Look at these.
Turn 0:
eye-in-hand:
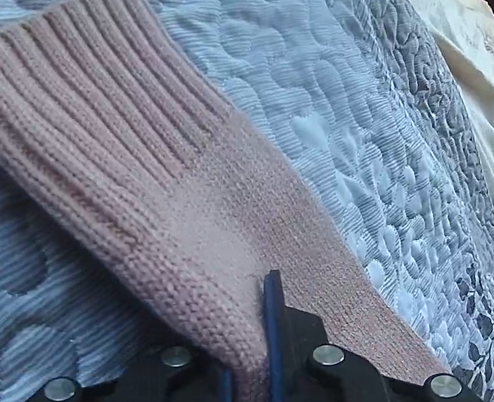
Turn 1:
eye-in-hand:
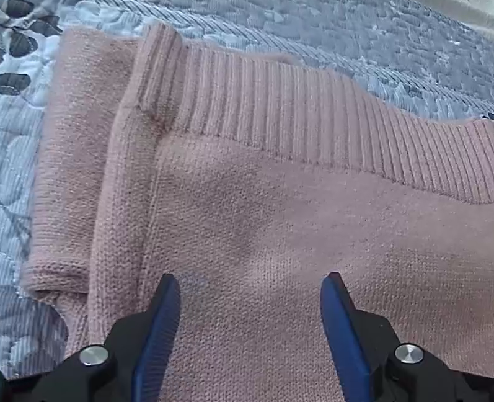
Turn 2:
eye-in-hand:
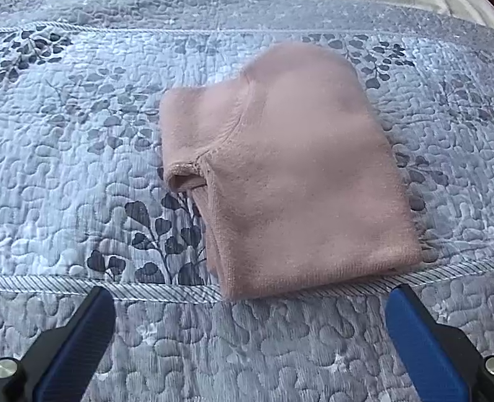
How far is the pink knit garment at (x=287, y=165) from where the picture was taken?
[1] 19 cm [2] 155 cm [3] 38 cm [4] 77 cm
3

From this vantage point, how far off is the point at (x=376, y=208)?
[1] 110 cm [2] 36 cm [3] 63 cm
2

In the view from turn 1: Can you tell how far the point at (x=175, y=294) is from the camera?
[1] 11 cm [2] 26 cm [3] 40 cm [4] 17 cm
1

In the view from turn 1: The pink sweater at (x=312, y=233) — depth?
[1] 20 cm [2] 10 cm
1

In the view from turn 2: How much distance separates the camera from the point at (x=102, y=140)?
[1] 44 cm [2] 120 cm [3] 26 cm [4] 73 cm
1

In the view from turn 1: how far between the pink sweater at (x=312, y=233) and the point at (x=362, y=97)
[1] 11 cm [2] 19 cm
1

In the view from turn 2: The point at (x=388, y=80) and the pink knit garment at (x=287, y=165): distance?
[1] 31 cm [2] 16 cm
1

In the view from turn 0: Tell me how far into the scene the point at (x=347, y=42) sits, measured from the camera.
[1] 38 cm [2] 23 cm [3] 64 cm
2

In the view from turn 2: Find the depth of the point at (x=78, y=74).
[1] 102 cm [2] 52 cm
2

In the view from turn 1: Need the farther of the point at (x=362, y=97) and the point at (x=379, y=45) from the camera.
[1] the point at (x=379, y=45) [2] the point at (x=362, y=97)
1

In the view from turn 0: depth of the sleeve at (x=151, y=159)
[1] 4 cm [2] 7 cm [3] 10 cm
3

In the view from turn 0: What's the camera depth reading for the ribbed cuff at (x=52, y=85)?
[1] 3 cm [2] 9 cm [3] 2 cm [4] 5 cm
2

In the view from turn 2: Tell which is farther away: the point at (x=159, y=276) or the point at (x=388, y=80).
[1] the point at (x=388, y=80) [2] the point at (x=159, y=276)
1

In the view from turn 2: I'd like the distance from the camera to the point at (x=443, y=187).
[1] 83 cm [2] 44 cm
2

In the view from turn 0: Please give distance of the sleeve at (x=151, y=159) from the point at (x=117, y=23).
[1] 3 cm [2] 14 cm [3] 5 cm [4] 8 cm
3

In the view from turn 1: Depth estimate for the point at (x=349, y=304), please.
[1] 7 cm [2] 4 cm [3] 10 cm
3

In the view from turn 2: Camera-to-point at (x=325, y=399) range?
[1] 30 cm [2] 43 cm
1

